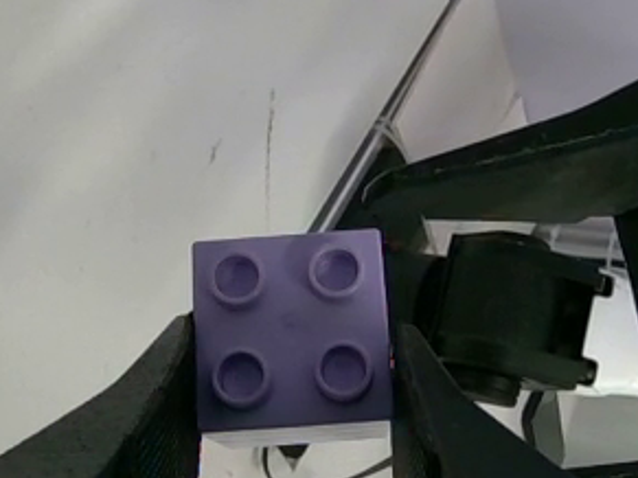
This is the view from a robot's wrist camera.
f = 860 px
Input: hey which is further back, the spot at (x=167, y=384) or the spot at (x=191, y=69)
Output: spot at (x=191, y=69)
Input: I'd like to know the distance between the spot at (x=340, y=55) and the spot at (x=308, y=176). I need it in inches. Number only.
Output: 3.0
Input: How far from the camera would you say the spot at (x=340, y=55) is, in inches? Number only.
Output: 20.0
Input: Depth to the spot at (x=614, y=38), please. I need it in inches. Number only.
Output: 25.7
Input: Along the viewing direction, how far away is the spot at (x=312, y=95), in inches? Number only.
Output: 19.2
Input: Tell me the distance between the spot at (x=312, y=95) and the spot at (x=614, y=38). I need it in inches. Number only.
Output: 11.5
